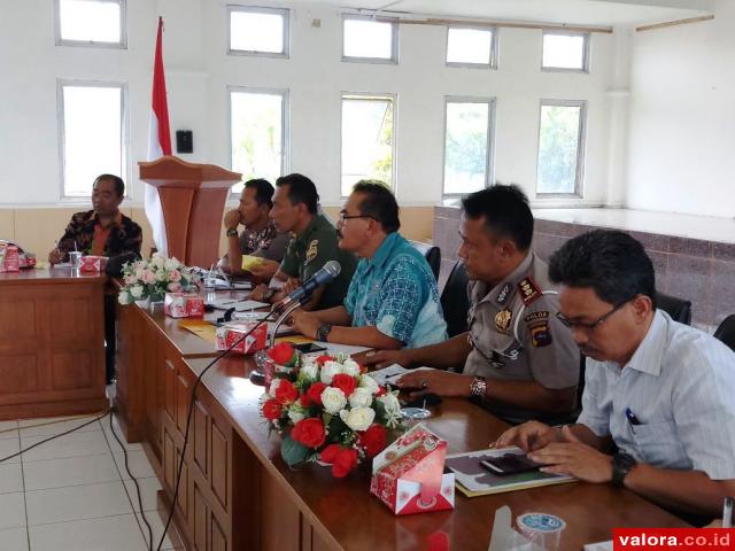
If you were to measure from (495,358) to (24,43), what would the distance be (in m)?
6.30

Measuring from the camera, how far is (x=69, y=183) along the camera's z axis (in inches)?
298

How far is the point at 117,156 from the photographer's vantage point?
7.71 metres

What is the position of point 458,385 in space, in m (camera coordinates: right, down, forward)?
(0.24, 0.29, 2.13)

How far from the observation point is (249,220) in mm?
4406

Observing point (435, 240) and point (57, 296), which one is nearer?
point (57, 296)

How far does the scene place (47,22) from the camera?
7133mm

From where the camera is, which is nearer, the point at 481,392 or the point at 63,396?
the point at 481,392

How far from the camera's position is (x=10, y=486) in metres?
3.32

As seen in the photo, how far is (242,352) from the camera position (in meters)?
2.48

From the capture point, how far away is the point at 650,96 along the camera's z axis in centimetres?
954

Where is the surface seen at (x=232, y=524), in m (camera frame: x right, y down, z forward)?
(-0.34, 0.63, 2.04)

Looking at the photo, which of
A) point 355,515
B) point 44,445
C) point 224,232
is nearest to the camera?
point 355,515

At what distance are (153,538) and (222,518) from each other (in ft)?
2.77

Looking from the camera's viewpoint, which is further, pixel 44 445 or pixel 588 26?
pixel 588 26

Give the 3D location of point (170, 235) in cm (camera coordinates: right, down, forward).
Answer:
(-109, -22, 444)

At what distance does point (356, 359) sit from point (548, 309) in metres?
0.59

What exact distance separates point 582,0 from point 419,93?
1897mm

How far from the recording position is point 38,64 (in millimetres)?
7164

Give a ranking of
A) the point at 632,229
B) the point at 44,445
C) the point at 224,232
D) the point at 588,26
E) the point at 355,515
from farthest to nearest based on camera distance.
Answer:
the point at 588,26 → the point at 224,232 → the point at 632,229 → the point at 44,445 → the point at 355,515

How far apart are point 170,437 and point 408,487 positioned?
1.78 metres

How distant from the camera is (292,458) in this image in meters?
1.53

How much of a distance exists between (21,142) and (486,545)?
6989 millimetres
